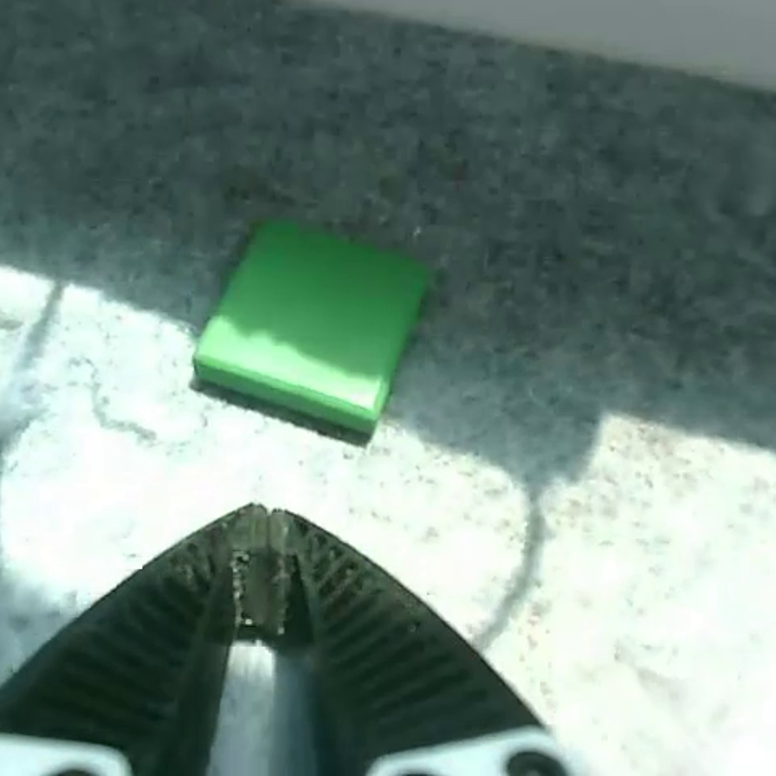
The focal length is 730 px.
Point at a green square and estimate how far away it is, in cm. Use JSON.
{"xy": [306, 335], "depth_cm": 13.4}
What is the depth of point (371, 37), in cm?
18.5
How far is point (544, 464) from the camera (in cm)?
13.3
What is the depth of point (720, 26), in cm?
17.3
